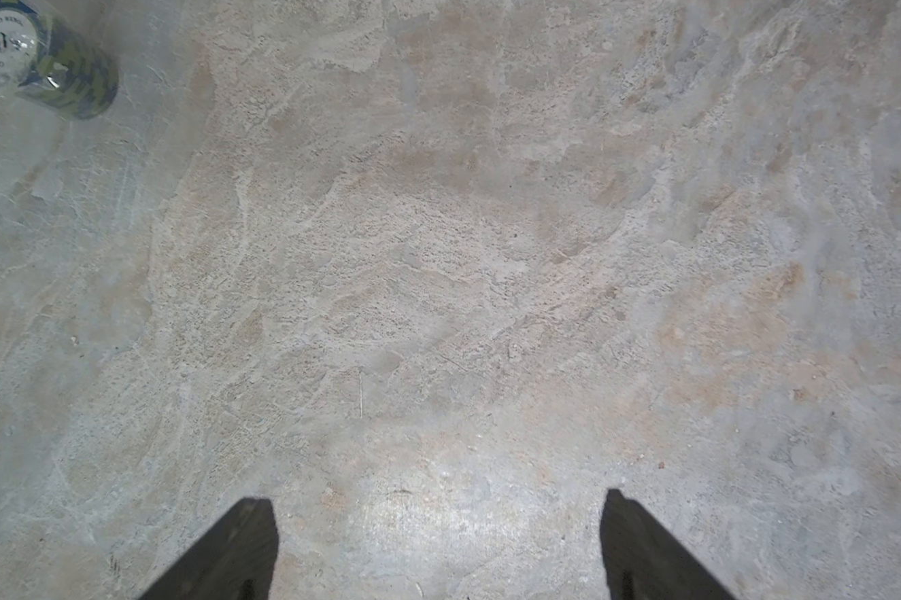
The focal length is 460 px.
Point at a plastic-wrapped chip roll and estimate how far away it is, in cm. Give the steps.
Location: (30, 59)
Edges: (25, 97), (58, 17)
Span in pixels = √((58 − 25)² + (97 − 17)²) = 87 px
Real span ≈ 3.7 cm
Depth = focal length × real span ÷ span in pixels = 460 × 3.7 ÷ 87 = 19.6 cm
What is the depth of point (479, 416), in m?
0.25
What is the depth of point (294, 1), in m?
0.25
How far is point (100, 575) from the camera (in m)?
0.24
